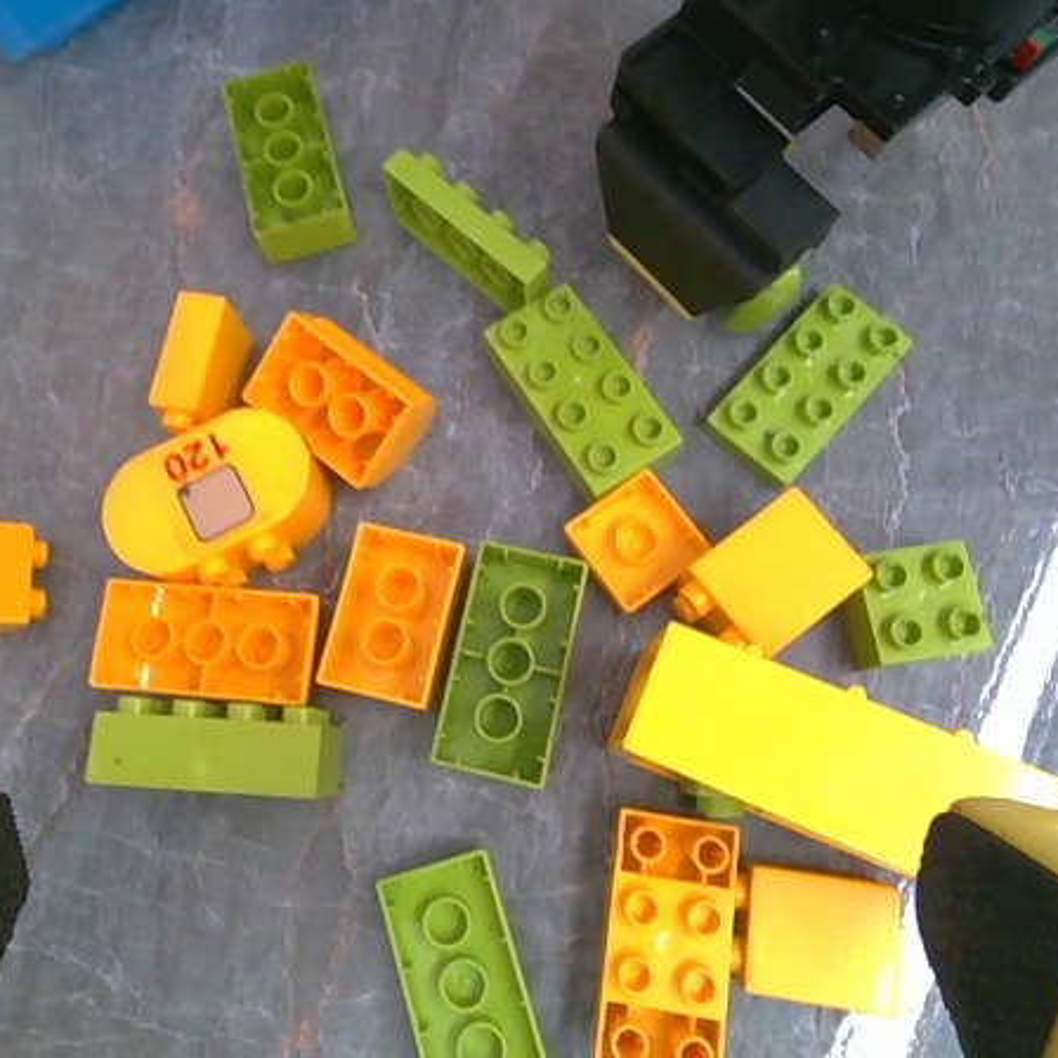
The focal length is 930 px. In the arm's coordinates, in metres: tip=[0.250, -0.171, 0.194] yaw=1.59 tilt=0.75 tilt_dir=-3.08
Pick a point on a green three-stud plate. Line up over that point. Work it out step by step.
Green three-stud plate: pixel (508, 662)
Where the gripper would land: (507, 800)
Gap right in the picture ≈ 0.002 m
Gap up in the picture ≈ 0.038 m
Picture right, in the arm's axes = (cos(yaw), sin(yaw)) = (cos(1.59), sin(1.59)) = (-0.019, 1.000)
Picture up, in the arm's axes = (-sin(yaw), cos(yaw)) = (-1.000, -0.019)
Move = gap right × picture right + gap up × picture up = 0.002 × (-0.019, 1.000) + 0.038 × (-1.000, -0.019) = (-0.038, 0.001) m
New position = tip + move = (0.250, -0.171) + (-0.038, 0.001) = (0.212, -0.170) m
Length of the move = √((-0.038)² + 0.001²) = 0.038 m
Lined up before the move (within 0.02 m)? 0.038 ≥ 0.02, so no
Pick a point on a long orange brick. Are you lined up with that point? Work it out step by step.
Long orange brick: pixel (813, 754)
Where the gripper would land: (507, 800)
Gap right in the picture ≈ 0.069 m
Gap up in the picture ≈ 0.010 m
Picture right, in the arm's axes = (cos(yaw), sin(yaw)) = (cos(1.59), sin(1.59)) = (-0.019, 1.000)
Picture up, in the arm's axes = (-sin(yaw), cos(yaw)) = (-1.000, -0.019)
Move = gap right × picture right + gap up × picture up = 0.069 × (-0.019, 1.000) + 0.010 × (-1.000, -0.019) = (-0.011, 0.069) m
New position = tip + move = (0.250, -0.171) + (-0.011, 0.069) = (0.239, -0.102) m
Length of the move = √((-0.011)² + 0.069²) = 0.070 m
Lined up (within 0.02 m)? 0.070 ≥ 0.02, so no
